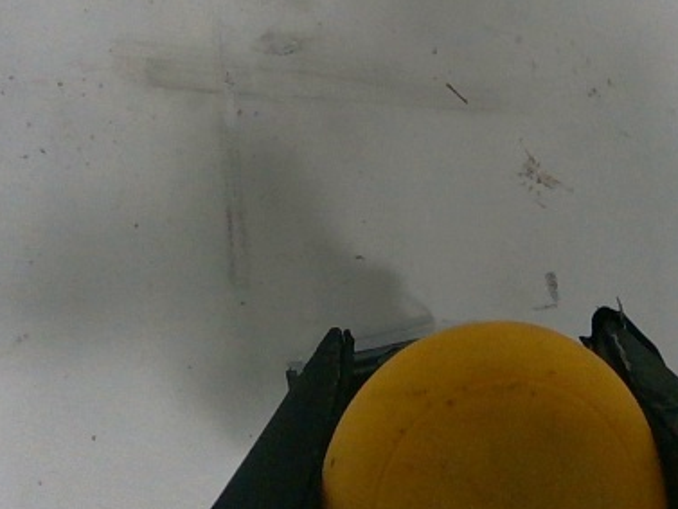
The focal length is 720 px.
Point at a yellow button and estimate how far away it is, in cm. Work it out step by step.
Pixel: (495, 466)
Edge pixels: (326, 461), (657, 461)
Size in pixels = 657 - 326 = 331 px
Actual size ≈ 3.5 cm
Depth = focal length · actual size / size in pixels = 720 · 3.5 / 331 = 7.6 cm
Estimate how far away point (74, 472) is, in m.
0.134
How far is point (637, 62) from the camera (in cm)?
16.6
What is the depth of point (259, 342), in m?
0.143
